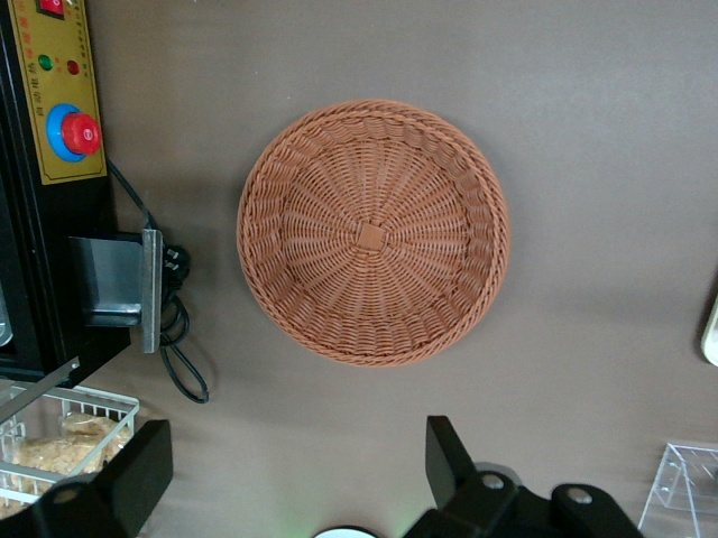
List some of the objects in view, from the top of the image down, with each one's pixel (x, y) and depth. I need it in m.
- round wicker basket: [370, 232], 0.498 m
- bread in plastic bag: [74, 424], 0.614 m
- bread in plastic bag: [62, 455], 0.579 m
- white plastic basket: [24, 485], 0.525 m
- clear acrylic box: [682, 501], 0.586 m

